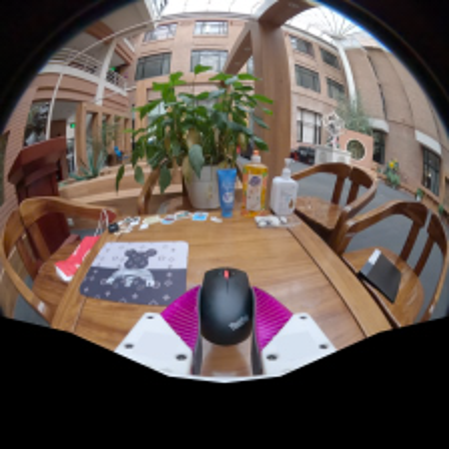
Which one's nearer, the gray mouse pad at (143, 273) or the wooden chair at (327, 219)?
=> The gray mouse pad is closer to the camera.
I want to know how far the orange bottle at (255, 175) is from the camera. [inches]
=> Roughly 20.9 inches.
